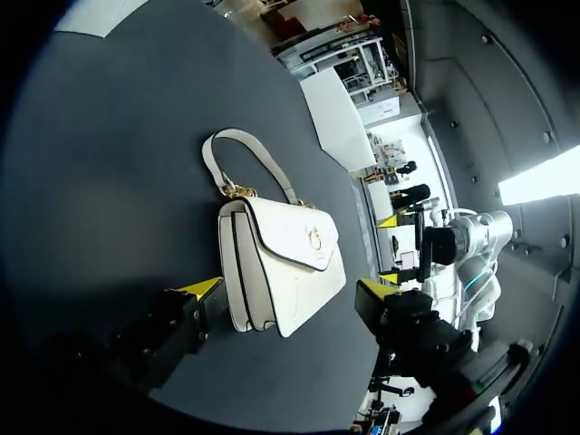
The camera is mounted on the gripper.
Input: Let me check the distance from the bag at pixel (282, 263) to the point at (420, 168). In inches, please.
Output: roughly 225.2 in
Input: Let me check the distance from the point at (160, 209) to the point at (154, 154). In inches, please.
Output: roughly 2.2 in
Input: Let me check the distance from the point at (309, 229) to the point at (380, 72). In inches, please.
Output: roughly 172.7 in
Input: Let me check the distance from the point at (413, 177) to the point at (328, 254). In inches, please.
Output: roughly 216.8 in
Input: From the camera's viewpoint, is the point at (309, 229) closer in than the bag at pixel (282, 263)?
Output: no
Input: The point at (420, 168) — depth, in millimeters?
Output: roughly 4356 mm
